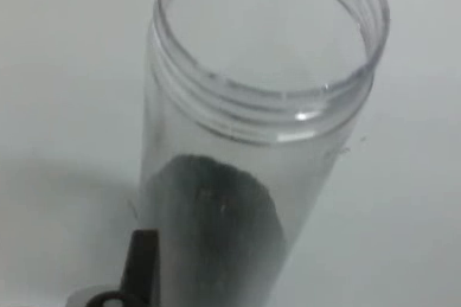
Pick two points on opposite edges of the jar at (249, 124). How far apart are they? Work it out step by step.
Physical span ~ 5.9 cm
Opposite edges: (144, 105), (345, 143)
Span in the image = sqrt((345 - 144)**2 + (143 - 105)**2) = 205 px
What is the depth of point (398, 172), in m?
0.370
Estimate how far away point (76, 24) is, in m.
0.401
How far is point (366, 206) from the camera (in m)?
0.359
